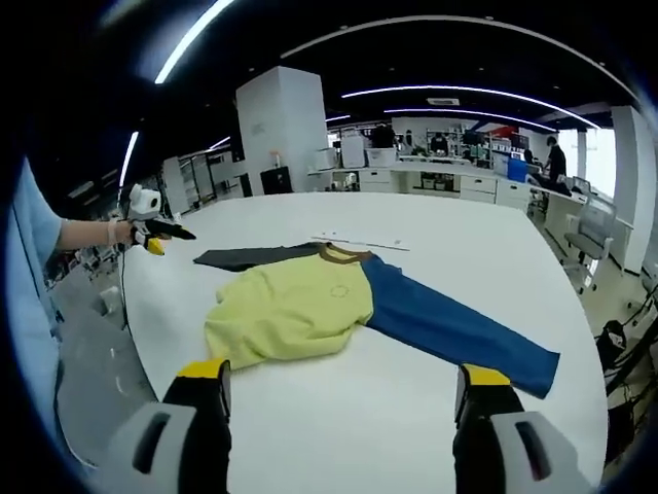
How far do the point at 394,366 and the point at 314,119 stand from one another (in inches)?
140.07

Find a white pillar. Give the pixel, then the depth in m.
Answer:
(280, 129), 2.486 m

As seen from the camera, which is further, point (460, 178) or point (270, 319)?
point (460, 178)

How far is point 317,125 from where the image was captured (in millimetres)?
2910

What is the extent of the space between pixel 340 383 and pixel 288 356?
82 millimetres

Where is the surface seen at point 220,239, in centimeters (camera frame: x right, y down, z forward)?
(-48.4, -10.2, 77.4)

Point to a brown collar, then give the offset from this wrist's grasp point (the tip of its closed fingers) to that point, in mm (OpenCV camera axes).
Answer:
(344, 253), offset (-2, -82, 399)

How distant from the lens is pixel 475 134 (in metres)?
4.057

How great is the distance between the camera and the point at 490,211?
727 millimetres

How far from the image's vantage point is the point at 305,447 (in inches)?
6.65

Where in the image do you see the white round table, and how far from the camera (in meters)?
(432, 412), 0.187 meters

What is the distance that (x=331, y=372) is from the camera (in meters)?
0.259

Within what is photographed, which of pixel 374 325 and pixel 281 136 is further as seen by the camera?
pixel 281 136

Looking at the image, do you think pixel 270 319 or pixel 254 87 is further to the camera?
pixel 254 87

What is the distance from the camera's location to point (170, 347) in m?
0.298

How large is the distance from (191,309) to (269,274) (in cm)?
20.6

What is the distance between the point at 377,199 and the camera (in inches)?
37.88

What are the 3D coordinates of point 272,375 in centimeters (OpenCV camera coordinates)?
(-9.2, 15.0, 25.8)

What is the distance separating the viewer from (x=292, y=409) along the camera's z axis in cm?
21.3

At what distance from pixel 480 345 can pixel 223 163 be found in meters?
7.144
